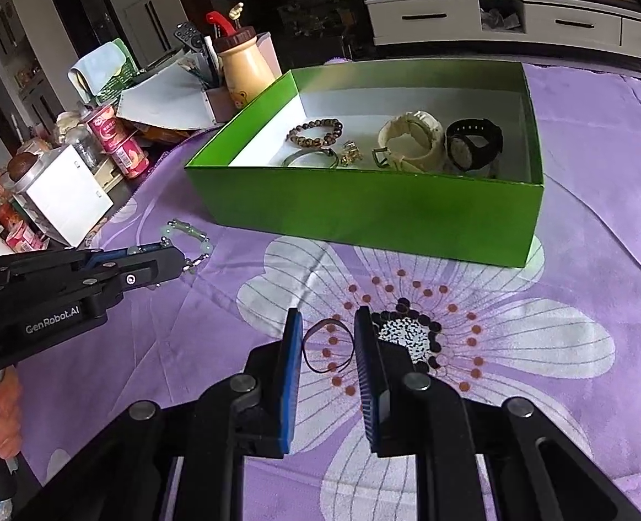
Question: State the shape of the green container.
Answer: It is rectangular.

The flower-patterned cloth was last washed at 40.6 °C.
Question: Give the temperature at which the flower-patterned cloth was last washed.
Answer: 40.6 °C

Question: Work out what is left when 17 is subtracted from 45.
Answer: 28

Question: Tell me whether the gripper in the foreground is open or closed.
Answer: Partly open

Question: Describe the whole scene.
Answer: A robot gripper is positioned over a purple cloth with a large white flower print, with a thin dark ring-shaped band between its jaws. Behind it is an open green box holding bracelets and what look like watches, and another black robot arm reaches in from the left near a beaded bracelet. Cans, a jar and other household items are cluttered in the upper left, with pale drawers in the background.

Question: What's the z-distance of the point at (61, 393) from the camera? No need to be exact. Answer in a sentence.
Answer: The depth is 24 cm.

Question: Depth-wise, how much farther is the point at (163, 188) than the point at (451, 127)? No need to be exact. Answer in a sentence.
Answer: The point at (163, 188) is farther by 12 cm.

